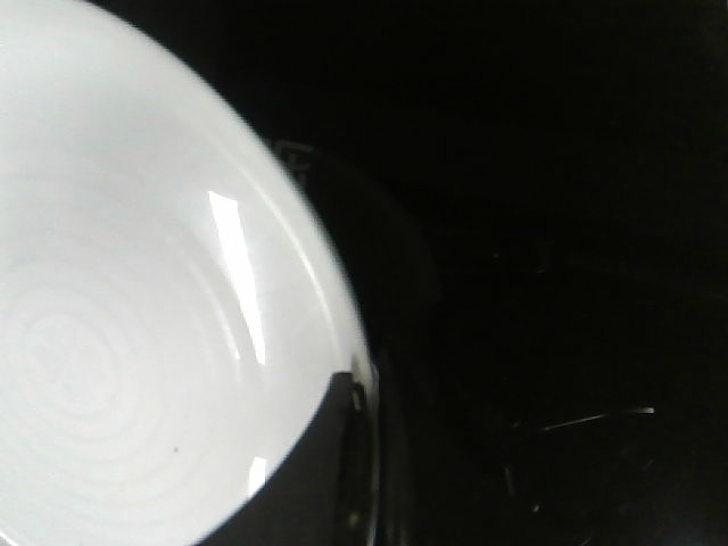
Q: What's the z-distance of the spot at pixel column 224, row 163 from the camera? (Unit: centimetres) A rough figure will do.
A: Close to 12 centimetres.
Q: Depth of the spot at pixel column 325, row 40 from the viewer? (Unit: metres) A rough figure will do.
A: About 0.18 metres.
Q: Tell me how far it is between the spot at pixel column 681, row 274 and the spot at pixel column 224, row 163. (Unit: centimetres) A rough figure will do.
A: My estimate is 13 centimetres.
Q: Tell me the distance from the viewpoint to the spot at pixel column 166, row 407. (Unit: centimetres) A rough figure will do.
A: The depth is 13 centimetres.
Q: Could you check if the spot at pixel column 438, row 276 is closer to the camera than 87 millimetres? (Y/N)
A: N
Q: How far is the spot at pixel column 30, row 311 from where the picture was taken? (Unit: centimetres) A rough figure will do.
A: The spot at pixel column 30, row 311 sits about 14 centimetres away.
